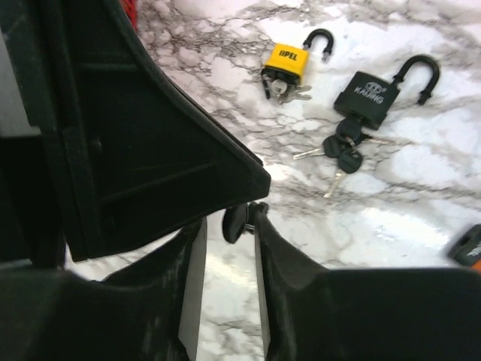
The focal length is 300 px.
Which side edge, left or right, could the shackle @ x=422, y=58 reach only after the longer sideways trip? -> left
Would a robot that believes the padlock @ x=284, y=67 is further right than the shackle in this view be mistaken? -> yes
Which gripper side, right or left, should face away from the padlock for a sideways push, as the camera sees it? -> left
